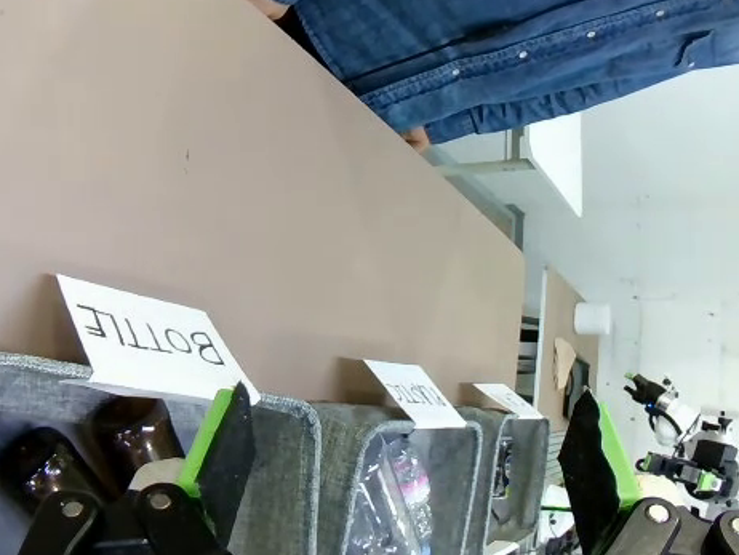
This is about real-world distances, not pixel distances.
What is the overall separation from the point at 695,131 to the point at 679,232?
2.715 feet

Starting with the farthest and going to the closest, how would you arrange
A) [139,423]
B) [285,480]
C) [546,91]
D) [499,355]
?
[499,355]
[546,91]
[285,480]
[139,423]

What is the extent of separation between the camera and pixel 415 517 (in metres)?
0.71

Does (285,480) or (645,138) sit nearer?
(285,480)

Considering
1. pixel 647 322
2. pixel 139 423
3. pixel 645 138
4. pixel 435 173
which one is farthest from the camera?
pixel 647 322

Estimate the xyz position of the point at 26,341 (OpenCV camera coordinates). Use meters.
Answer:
(-0.224, 0.043, 0.332)

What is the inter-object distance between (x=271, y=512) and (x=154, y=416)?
14.8 cm

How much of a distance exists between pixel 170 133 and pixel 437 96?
40.6 centimetres

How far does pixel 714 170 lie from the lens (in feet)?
10.45

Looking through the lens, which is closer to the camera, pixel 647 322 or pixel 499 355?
pixel 499 355

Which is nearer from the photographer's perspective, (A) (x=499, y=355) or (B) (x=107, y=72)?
(B) (x=107, y=72)

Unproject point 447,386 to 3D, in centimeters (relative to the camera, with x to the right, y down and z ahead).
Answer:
(11.7, 16.4, 85.8)

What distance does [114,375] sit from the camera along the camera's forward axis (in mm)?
299

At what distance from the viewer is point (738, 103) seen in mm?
2620

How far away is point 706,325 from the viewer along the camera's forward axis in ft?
10.80

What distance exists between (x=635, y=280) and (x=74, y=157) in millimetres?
3862

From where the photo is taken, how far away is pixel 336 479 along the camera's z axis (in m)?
0.48

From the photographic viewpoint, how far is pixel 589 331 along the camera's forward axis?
94.06 inches

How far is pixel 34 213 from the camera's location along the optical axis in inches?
13.29

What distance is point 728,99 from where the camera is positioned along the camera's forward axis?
262.8 centimetres

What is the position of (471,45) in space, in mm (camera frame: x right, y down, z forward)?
(120, -273, 640)

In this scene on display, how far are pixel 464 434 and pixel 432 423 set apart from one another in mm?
149

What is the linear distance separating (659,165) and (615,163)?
299 mm
